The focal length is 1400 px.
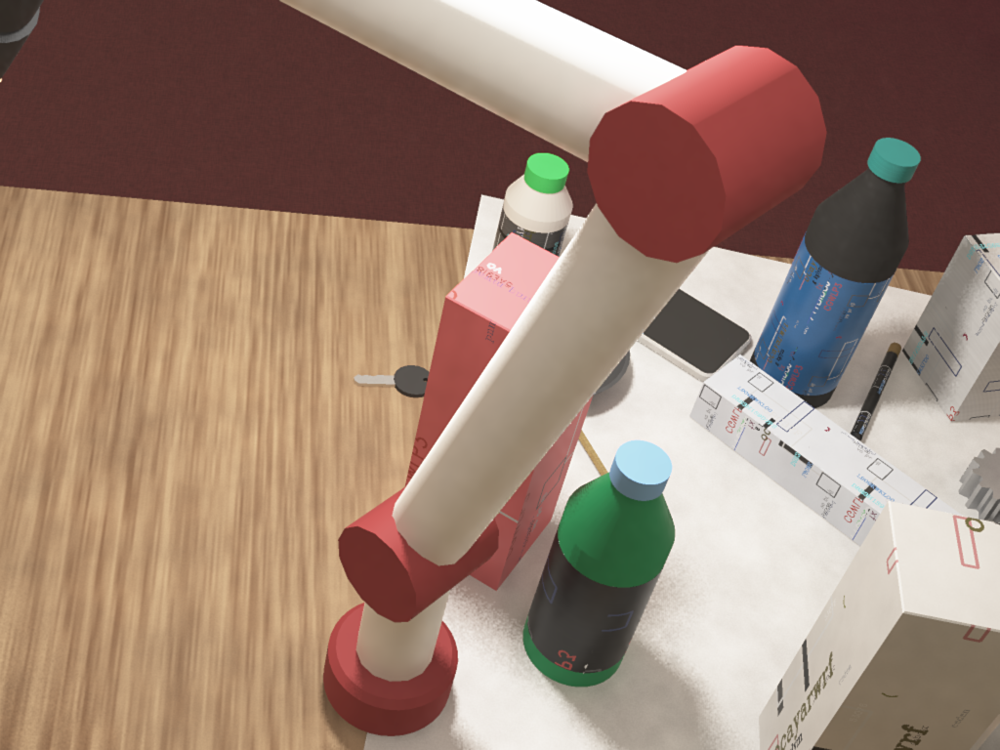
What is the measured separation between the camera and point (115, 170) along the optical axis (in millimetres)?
2338

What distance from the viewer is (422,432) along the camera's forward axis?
797 mm

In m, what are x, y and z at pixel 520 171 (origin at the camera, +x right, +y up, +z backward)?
(0.037, 0.371, -2.545)

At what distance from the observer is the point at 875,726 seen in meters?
0.693

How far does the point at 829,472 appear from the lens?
91.9 centimetres

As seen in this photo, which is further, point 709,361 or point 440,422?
point 709,361

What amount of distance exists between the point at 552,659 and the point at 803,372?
30.9 centimetres

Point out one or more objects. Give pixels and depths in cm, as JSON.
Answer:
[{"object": "pen", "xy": [875, 391], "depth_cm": 102.5}, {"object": "box", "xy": [804, 449], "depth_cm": 92.9}]

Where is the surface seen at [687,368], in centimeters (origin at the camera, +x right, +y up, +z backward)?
(13.6, 0.5, -101.1)

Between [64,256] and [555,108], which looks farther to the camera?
[64,256]

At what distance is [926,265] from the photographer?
2.575m

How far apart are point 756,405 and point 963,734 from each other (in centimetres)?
30.8

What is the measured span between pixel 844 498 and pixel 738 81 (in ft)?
1.714

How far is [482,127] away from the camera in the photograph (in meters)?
2.620

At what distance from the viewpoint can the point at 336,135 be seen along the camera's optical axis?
2.519 metres

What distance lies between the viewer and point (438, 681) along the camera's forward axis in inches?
29.68

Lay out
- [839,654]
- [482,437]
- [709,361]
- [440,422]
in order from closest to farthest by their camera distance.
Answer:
[482,437] → [839,654] → [440,422] → [709,361]

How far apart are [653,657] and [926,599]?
23.2 cm
